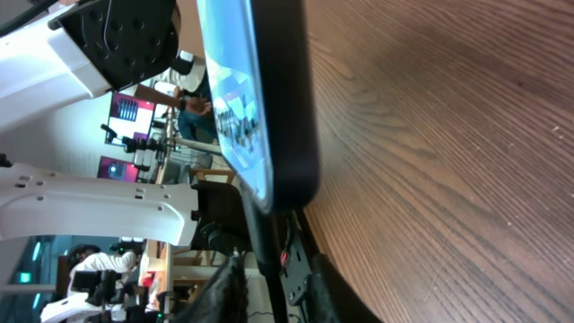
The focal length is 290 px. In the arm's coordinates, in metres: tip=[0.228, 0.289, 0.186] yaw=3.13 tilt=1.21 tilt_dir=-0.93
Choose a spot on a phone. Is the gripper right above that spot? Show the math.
Phone: at (252, 30)
Where the gripper would land: (540, 278)
Offset right in the image ≈ 0.061 m, after correcting for the viewing angle (in raw pixels, the point is left of the landing spot)
Offset up in the image ≈ 0.023 m
Image right, in the arm's axes = (cos(yaw), sin(yaw)) = (cos(3.13), sin(3.13)) = (-1.000, 0.012)
Image up, in the arm's axes = (-sin(yaw), cos(yaw)) = (-0.012, -1.000)
Move = offset right * image right + offset up * image up = 0.061 * (-1.000, 0.012) + 0.023 * (-0.012, -1.000) = (-0.061, -0.022) m
New position = tip + move = (0.228, 0.289) + (-0.061, -0.022) = (0.167, 0.267) m
Distance to move = sqrt((-0.061)^2 + (-0.022)^2) = 0.065 m
Lined up (within 0.02 m)? 0.065 >= 0.02, so no
